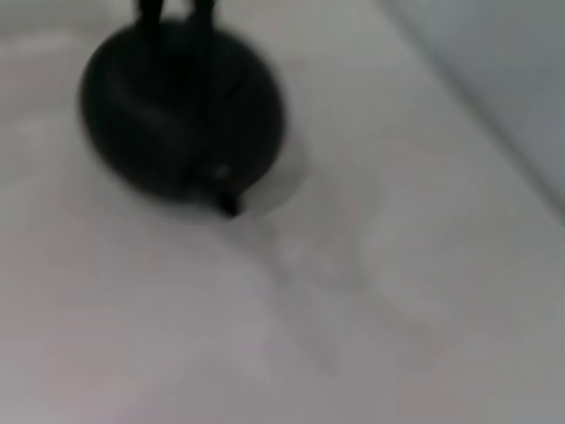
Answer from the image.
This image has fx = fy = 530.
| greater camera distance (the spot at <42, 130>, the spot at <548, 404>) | the spot at <42, 130> |
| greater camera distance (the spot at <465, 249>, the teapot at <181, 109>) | the spot at <465, 249> |
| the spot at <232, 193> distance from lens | 30.3 centimetres |
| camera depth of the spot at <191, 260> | 31.9 centimetres |
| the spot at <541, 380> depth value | 31.0 centimetres |
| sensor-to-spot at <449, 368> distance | 30.5 centimetres |
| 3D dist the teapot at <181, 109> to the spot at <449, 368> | 20.6 centimetres |
